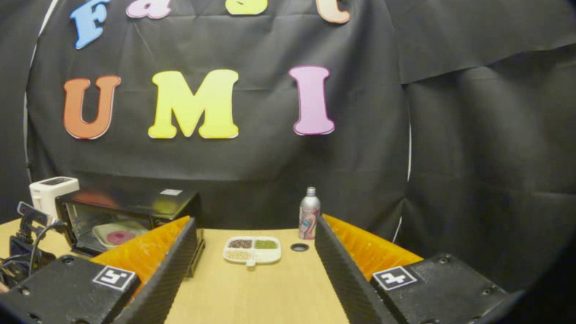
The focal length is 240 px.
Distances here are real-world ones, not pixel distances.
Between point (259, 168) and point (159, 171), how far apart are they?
37.9 centimetres

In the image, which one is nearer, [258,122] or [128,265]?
[128,265]

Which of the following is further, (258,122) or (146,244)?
(258,122)

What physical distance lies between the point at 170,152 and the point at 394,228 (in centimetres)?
101.7

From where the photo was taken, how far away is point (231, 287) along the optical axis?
0.455 meters

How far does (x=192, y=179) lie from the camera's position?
31.91 inches

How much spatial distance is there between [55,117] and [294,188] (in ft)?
3.485

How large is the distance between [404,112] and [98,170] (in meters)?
1.302

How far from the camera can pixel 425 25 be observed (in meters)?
0.654

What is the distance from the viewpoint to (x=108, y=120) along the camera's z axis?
0.704 meters

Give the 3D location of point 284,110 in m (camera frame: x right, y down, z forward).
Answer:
(-0.011, -0.213, 0.842)

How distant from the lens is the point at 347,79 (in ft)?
2.831

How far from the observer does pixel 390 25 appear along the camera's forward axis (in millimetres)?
854

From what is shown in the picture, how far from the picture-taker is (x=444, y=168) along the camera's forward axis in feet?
2.362

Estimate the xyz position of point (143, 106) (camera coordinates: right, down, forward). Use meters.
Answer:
(-0.544, -0.224, 0.740)

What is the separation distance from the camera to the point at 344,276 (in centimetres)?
10.0

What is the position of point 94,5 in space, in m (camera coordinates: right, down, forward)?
(-0.892, -0.809, 0.554)

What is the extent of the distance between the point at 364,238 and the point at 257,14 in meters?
1.006

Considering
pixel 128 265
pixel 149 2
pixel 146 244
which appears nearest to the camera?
pixel 128 265

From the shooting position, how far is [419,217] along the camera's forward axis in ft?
2.759

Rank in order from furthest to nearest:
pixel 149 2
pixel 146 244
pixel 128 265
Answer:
1. pixel 149 2
2. pixel 146 244
3. pixel 128 265

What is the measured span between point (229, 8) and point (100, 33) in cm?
60.5

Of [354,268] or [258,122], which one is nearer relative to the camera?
[354,268]
